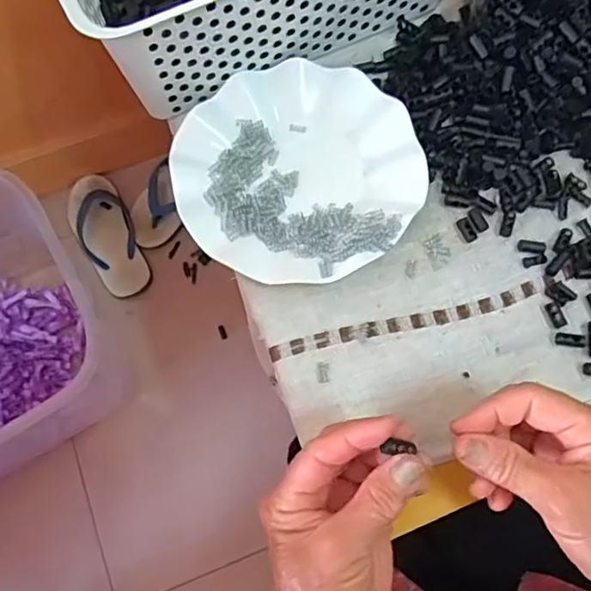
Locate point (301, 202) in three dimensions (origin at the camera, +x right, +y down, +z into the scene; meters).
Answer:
(0.004, -0.071, 0.432)

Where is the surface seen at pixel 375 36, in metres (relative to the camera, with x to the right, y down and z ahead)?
(0.067, -0.217, 0.473)

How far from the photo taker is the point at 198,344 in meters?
0.973

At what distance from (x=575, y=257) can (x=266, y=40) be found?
27.8cm

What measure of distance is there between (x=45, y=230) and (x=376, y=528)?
1.961ft

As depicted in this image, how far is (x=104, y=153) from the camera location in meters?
1.054

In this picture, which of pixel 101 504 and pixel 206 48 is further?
pixel 101 504

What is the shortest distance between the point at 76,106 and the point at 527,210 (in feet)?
2.415

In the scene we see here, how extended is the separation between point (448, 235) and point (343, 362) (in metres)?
0.126

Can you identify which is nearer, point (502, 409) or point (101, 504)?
point (502, 409)

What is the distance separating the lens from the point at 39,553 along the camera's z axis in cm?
84.5

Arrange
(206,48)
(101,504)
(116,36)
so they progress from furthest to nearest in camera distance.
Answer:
(101,504), (206,48), (116,36)

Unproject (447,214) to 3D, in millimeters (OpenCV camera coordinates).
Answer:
(115, -61, 428)

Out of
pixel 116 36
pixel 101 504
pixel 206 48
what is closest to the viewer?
pixel 116 36

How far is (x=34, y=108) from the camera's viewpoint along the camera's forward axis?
83.8 cm

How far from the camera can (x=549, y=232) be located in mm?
419

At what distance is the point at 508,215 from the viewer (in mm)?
424

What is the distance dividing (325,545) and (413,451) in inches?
2.65

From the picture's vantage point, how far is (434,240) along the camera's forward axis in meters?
0.420

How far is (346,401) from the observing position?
0.390 meters

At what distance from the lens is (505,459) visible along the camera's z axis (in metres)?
0.299

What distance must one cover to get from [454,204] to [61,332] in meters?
0.699

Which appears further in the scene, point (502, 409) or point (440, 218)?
point (440, 218)
